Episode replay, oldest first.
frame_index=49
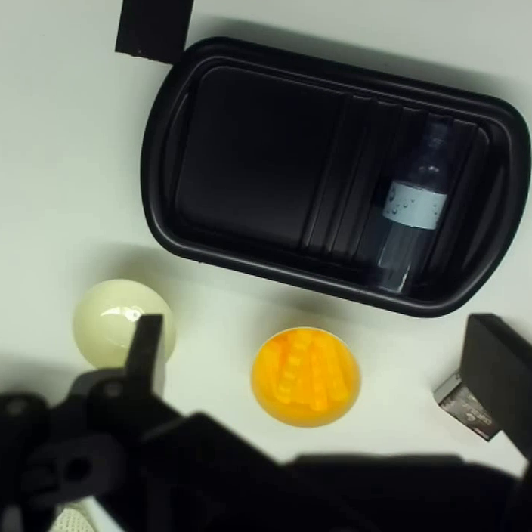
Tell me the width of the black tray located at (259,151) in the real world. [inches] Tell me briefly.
About 6.0 in, judging by the image.
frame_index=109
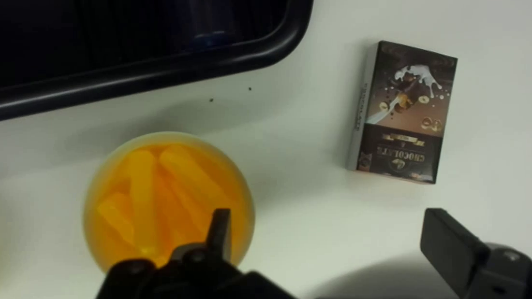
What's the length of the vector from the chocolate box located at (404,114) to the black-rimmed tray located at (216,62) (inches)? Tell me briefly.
Best guess: 4.4 in.
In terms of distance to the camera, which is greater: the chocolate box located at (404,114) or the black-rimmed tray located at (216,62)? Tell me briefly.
I'd go with the chocolate box.
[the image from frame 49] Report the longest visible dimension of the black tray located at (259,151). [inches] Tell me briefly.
Maybe 10.1 in.
